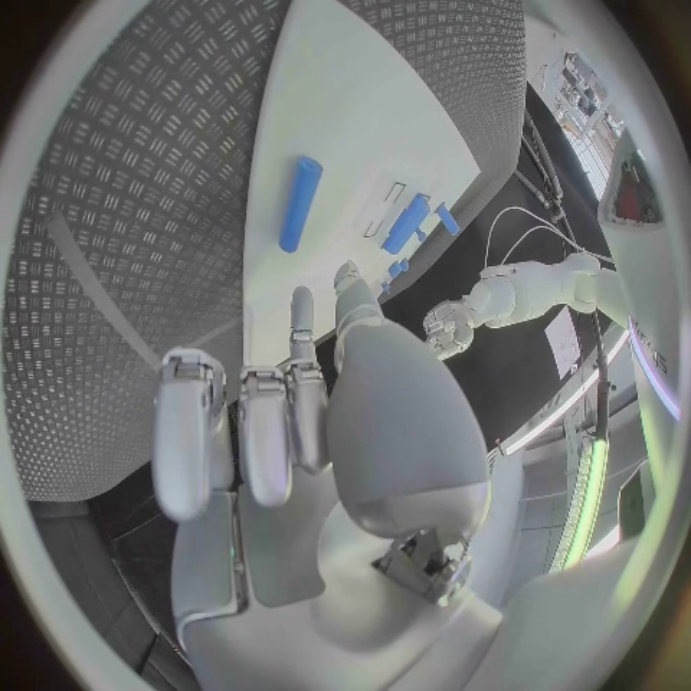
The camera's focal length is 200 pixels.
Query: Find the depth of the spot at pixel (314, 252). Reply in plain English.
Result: I'd say 0.173 m.
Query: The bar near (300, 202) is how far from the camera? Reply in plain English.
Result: I'd estimate 0.098 m.
